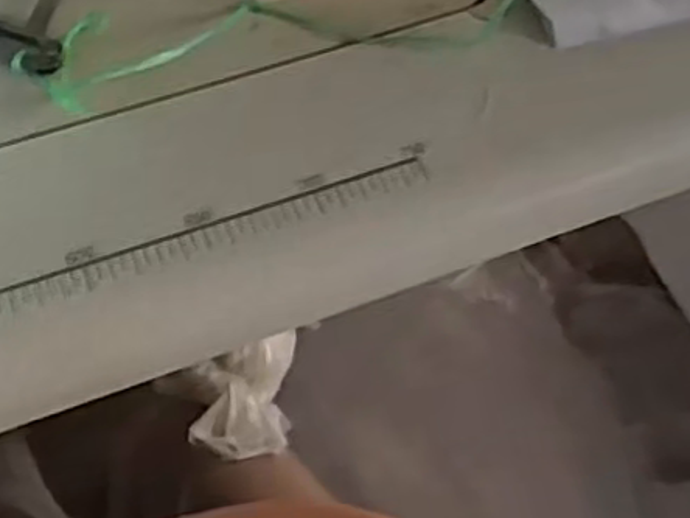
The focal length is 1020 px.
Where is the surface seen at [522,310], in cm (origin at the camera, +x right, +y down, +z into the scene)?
(15.5, 4.3, 93.0)

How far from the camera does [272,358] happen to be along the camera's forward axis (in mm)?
596

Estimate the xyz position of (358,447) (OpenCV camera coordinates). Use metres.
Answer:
(0.008, 0.137, 0.774)

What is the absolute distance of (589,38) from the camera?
18.89 inches

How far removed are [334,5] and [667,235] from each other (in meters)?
0.46

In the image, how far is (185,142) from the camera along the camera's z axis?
425mm

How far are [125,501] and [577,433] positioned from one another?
40.1 centimetres

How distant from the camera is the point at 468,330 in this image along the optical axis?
2.804 ft

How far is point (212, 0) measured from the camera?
18.28 inches

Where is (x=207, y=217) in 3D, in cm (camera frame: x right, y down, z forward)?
(-5.7, -1.8, 41.6)

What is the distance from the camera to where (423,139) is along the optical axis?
0.45 metres

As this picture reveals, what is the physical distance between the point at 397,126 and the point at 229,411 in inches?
8.53

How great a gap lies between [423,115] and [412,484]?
0.40 m

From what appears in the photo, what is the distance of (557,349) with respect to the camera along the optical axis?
0.92 metres

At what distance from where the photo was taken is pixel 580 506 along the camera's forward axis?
80.7 centimetres

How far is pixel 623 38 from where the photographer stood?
47.8 cm

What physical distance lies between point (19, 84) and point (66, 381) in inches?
5.19
